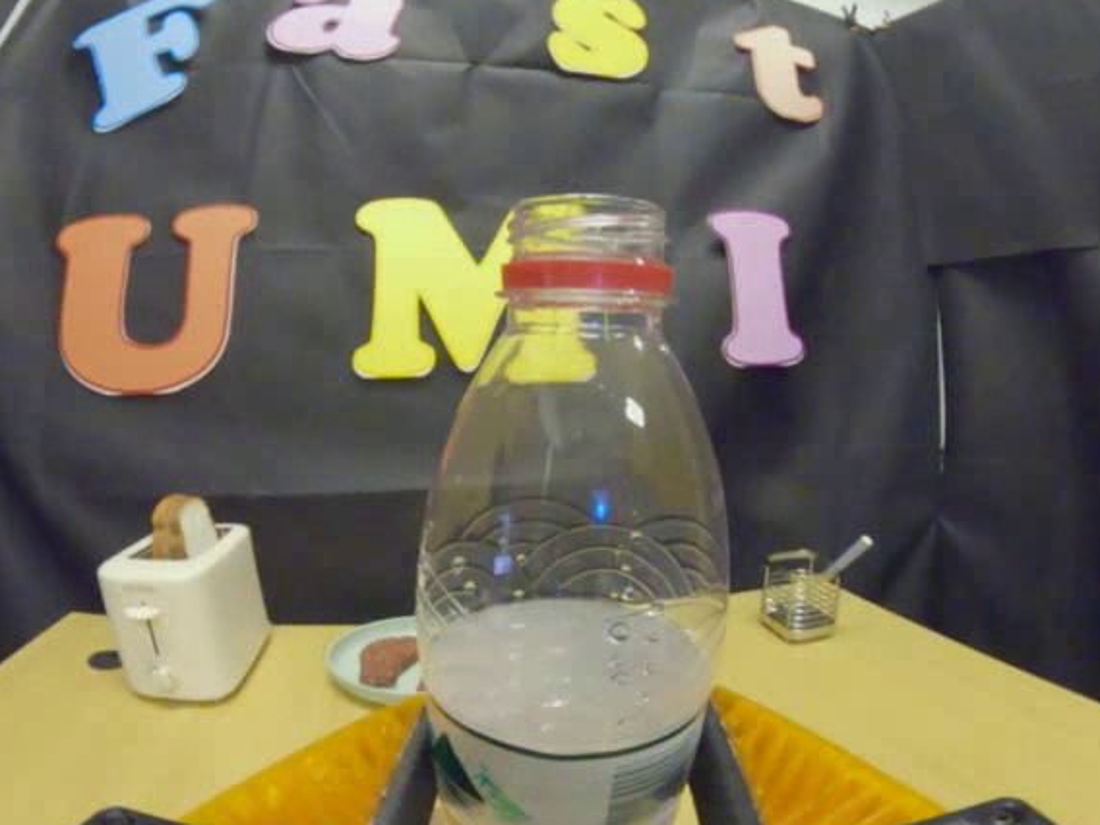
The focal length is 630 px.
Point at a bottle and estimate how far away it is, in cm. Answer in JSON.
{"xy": [580, 521], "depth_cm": 9.8}
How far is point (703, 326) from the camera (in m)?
0.965
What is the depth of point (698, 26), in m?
0.998
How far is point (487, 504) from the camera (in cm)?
10.1
